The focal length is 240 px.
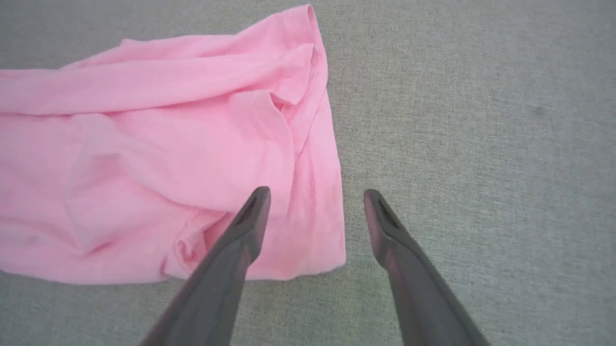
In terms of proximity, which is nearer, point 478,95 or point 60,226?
point 60,226

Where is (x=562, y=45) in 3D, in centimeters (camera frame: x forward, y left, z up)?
(16.6, -18.8, 9.3)

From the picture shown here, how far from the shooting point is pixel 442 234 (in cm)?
13.2

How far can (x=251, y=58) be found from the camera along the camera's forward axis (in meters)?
0.156

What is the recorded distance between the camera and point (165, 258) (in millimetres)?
123

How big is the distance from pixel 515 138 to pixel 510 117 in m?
0.014

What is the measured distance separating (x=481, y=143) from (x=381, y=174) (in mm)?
66

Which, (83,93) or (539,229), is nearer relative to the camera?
(539,229)

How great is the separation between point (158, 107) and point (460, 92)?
0.198m

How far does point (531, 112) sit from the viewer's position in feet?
0.492

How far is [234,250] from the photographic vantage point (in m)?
0.072

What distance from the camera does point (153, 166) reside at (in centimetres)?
13.4

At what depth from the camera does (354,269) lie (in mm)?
131

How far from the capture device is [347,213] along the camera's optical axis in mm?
139

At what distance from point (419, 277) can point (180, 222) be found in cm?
11.8

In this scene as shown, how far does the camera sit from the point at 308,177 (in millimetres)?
137

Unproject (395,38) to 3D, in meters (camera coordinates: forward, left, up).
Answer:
(0.175, -0.065, 0.099)

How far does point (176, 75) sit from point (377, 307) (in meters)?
0.183

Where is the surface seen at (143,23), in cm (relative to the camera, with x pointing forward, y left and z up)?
(20.2, 14.4, 12.9)
